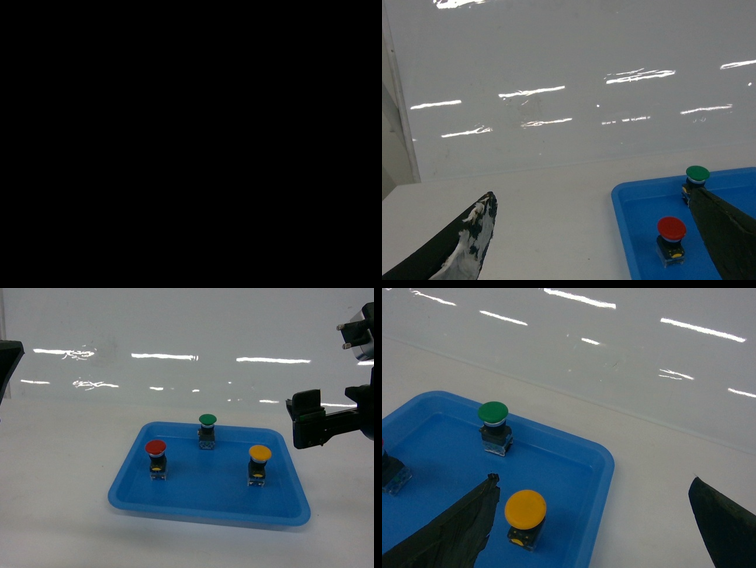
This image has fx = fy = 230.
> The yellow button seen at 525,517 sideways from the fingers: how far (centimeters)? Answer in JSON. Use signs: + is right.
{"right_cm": -5.2}
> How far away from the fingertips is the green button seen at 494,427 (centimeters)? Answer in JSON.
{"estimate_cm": 23.0}
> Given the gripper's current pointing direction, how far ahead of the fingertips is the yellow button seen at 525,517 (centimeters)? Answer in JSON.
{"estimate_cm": 6.7}
